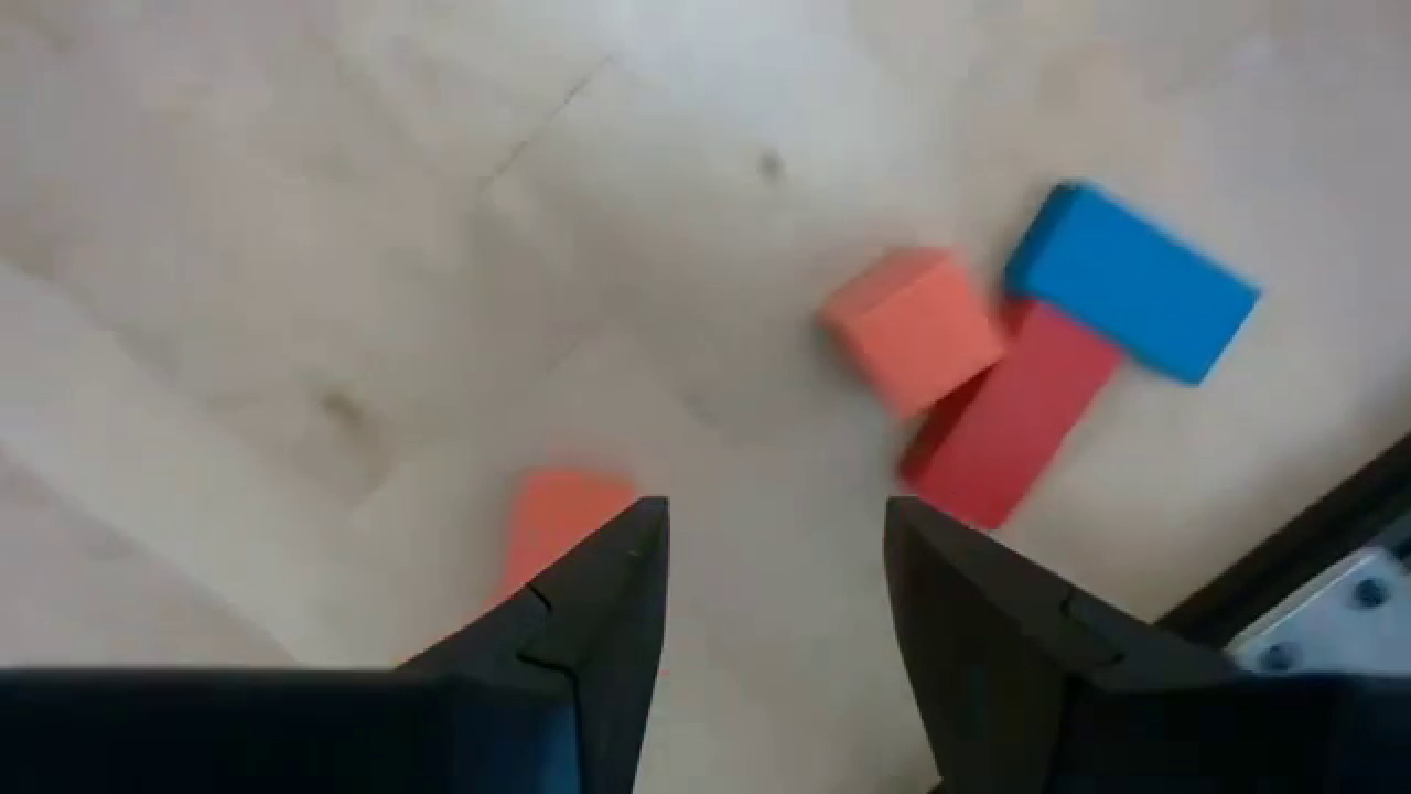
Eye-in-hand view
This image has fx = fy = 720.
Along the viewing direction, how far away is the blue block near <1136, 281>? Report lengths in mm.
180 mm
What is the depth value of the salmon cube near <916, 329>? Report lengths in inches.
6.5 in
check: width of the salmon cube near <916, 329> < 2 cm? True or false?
false
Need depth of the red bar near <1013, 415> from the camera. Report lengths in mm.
189 mm
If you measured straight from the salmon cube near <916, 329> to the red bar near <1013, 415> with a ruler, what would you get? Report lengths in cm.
4.5 cm
